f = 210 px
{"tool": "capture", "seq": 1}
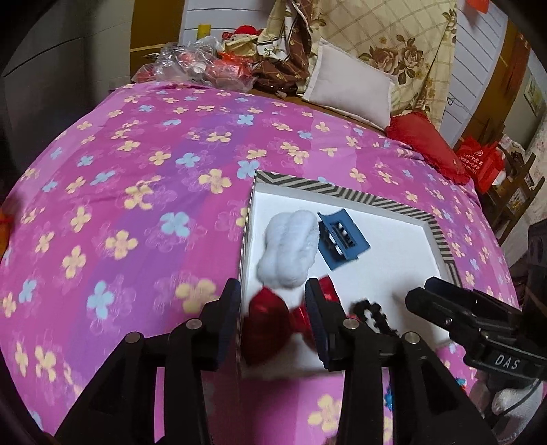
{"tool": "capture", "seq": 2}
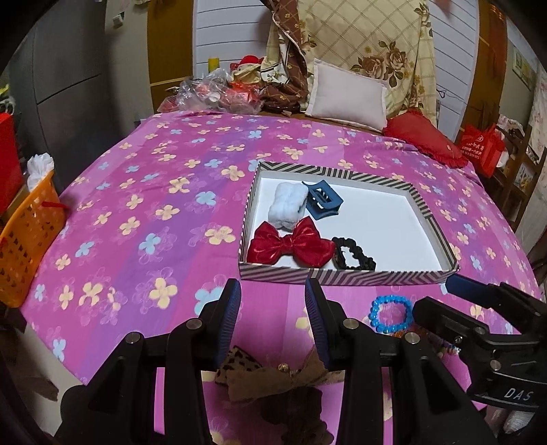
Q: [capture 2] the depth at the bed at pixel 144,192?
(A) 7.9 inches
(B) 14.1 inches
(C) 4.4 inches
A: (B) 14.1 inches
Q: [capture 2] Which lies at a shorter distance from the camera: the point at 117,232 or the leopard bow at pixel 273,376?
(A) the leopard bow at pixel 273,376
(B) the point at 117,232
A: (A) the leopard bow at pixel 273,376
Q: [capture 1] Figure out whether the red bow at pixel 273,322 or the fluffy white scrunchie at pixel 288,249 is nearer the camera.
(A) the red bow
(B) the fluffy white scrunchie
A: (A) the red bow
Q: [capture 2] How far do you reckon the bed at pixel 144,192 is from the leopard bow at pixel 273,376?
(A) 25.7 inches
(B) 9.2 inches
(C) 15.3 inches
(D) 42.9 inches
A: (C) 15.3 inches
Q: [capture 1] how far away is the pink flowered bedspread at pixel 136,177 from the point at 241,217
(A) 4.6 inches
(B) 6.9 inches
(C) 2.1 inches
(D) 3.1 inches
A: (B) 6.9 inches
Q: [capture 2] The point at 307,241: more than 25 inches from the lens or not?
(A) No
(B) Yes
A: (A) No
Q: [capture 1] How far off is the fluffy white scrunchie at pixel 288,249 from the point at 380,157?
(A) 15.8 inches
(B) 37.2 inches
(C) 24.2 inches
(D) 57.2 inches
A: (A) 15.8 inches
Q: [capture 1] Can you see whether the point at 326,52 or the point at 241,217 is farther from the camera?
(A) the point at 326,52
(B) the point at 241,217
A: (A) the point at 326,52
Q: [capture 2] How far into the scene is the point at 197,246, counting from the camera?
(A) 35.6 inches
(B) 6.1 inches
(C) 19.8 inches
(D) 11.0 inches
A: (D) 11.0 inches
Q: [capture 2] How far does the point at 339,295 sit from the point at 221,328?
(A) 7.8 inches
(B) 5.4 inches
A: (A) 7.8 inches
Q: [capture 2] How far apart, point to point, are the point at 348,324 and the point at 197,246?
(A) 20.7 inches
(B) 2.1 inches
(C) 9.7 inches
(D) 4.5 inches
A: (C) 9.7 inches
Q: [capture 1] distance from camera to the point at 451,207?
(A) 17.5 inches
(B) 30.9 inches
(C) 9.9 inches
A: (A) 17.5 inches
